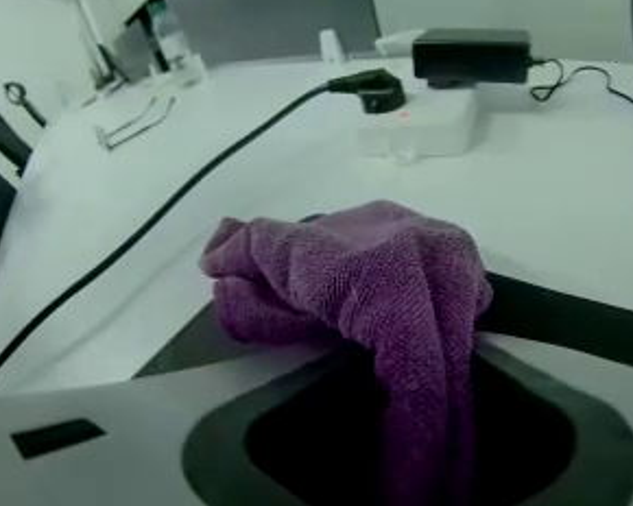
- Depth estimate for the cloth at [361, 269], please. (in meters) Reply in plain English.
- The camera is separated from the cloth at [361, 269] by 0.103 m.
- I'd like the distance from the camera to the spot at pixel [326, 16]. (in meters) Reply in plain English.
- The image puts the spot at pixel [326, 16] at a depth of 0.444 m.
- Work out how far the cloth at [361, 269] is from the spot at pixel [193, 236]. (in meters) Reply in plain English.
- Measured in 3D, the distance from the cloth at [361, 269] to the spot at pixel [193, 236] is 0.183 m.
- Please report the distance between the lens and the spot at pixel [546, 262]. (in meters) Reply in plain English.
- The spot at pixel [546, 262] appears at a camera distance of 0.128 m.
- Between the spot at pixel [492, 66] and the spot at pixel [629, 11], which is further from where the shot was taken? Reply in plain English.
- Between the spot at pixel [629, 11] and the spot at pixel [492, 66], the object deeper in the scene is the spot at pixel [629, 11].
- Checking: how far is the spot at pixel [437, 404] from my camera right now? (in meters) Reply in plain English.
- The distance between the camera and the spot at pixel [437, 404] comes out to 0.089 m.
- Give the depth of the spot at pixel [193, 236] relative to the camera. (in meters) Reply in plain English.
- The range from the camera to the spot at pixel [193, 236] is 0.253 m.
- Camera distance of the spot at pixel [426, 38]? (in meters) Reply in plain English.
- The spot at pixel [426, 38] sits 0.202 m from the camera.
